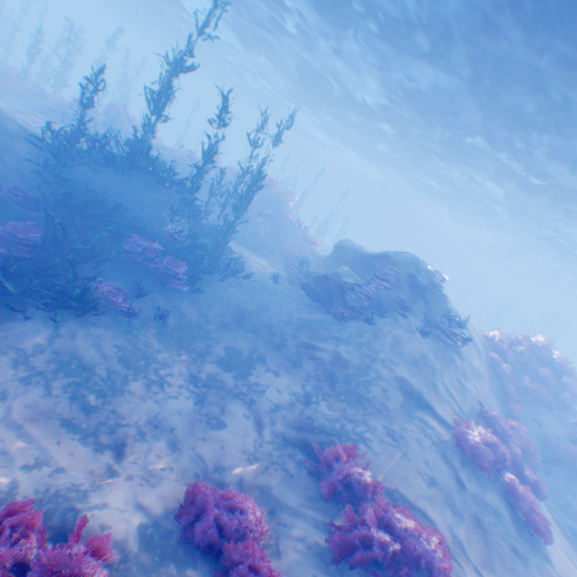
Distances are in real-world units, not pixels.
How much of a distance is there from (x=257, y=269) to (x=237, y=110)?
200 feet

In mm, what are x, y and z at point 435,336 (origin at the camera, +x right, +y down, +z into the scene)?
(5927, 1909, 13637)

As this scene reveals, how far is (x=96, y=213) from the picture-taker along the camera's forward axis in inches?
434

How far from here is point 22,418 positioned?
6.56 meters

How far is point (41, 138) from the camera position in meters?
11.5

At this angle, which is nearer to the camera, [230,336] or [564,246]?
[230,336]

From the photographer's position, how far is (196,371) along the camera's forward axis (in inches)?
364

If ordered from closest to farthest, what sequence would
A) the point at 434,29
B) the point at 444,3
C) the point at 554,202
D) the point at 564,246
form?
the point at 444,3 → the point at 434,29 → the point at 554,202 → the point at 564,246

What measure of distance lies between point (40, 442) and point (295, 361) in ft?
21.7

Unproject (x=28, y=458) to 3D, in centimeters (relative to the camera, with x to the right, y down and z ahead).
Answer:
(-451, 295, 596)

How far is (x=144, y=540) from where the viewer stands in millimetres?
5293

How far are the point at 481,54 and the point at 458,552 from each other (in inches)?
650

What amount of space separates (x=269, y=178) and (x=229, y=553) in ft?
75.2

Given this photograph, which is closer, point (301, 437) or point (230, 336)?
point (301, 437)

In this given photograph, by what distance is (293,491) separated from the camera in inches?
281

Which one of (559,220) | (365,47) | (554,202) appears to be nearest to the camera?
(365,47)

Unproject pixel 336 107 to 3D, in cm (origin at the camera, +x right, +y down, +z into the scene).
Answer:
(426, -1614, 2982)

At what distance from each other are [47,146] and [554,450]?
2265 cm

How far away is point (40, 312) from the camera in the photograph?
813 cm

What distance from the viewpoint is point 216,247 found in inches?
555

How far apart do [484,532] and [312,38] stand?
78.7 ft

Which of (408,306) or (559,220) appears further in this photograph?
(559,220)

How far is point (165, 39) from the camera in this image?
1680 inches
